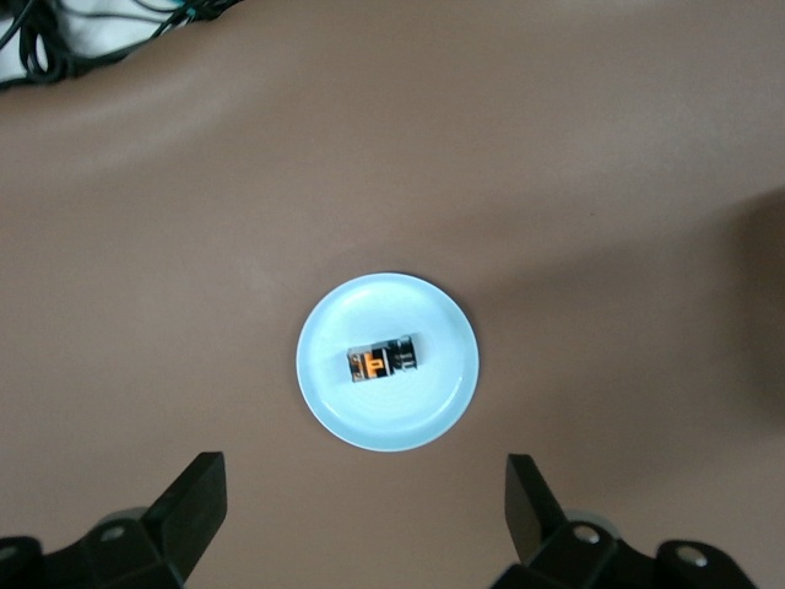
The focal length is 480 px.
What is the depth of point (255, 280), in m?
0.495
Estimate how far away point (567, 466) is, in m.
0.513
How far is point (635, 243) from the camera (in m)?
0.487
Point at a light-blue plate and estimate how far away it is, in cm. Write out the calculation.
Position in the image: (399, 411)
Edge pixels: (297, 362), (477, 362)
Apparent size = 477 − 297 = 180 px
Real size ≈ 18.5 cm
Depth = focal length × real size / apparent size = 480 × 18.5 / 180 = 49.3 cm
